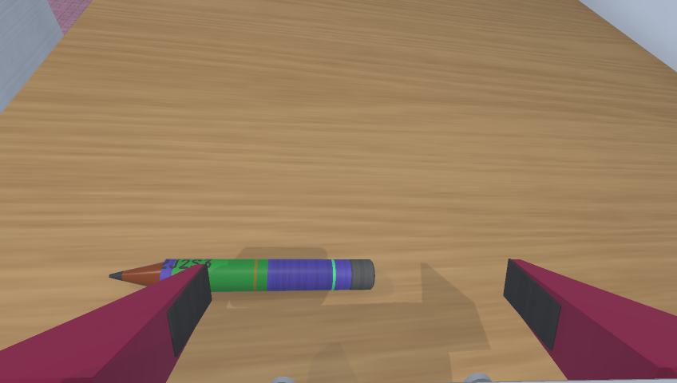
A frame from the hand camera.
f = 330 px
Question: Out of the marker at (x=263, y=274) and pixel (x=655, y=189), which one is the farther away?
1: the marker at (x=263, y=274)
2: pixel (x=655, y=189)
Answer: 2: pixel (x=655, y=189)

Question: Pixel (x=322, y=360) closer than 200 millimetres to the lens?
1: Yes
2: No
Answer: 1: Yes

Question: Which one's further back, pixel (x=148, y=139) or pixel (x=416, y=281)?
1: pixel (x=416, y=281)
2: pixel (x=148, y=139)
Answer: 2: pixel (x=148, y=139)

